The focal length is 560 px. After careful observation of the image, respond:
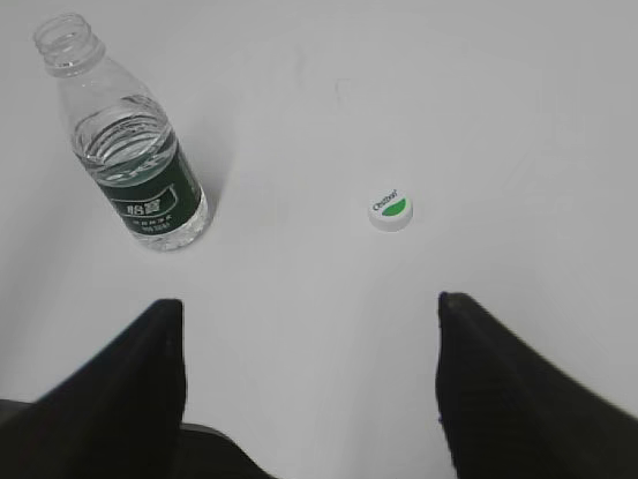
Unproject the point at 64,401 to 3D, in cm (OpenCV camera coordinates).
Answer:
(-3.6, 2.3, 8.0)

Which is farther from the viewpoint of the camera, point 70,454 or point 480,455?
point 480,455

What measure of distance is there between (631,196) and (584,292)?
87mm

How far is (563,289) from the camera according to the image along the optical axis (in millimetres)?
358

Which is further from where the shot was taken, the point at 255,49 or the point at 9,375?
the point at 255,49

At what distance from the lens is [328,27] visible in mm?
533

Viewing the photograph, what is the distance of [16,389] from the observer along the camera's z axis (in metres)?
0.36

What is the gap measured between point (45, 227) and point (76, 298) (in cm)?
7.4

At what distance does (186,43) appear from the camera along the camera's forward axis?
542mm

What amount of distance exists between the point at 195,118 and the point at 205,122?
11 mm

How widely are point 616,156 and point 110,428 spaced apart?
42.1 cm

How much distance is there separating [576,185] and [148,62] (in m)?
0.39

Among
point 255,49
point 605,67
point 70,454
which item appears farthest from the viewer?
point 255,49

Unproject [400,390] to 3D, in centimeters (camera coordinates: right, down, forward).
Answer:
(4.8, 8.8, 33.3)

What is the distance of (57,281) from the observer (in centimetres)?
40.2

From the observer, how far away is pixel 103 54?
0.30 metres

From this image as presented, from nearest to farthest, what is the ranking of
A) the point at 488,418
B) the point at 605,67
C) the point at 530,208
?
the point at 488,418, the point at 530,208, the point at 605,67

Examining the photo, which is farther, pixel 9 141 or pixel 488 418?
pixel 9 141

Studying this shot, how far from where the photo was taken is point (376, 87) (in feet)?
1.57

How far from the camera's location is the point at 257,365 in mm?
352

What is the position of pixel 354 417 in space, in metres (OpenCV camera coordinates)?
(0.020, 0.102, 0.328)

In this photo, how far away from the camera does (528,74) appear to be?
468mm

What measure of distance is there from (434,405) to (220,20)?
0.42 metres
